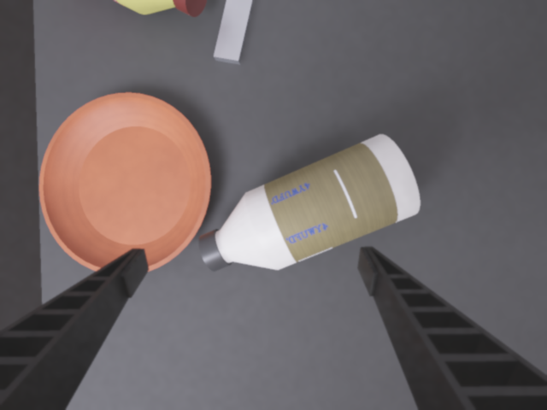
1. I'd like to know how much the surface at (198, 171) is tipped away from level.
36°.
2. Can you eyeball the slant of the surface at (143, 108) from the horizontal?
40°.
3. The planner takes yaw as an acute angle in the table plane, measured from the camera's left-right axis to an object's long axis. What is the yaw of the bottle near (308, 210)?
23°.
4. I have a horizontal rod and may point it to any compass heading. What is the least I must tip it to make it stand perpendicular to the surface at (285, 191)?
55°.
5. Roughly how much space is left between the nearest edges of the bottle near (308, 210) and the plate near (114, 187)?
0.011 m.
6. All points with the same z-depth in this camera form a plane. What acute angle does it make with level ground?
7°.
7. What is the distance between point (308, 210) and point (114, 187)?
0.190 m.
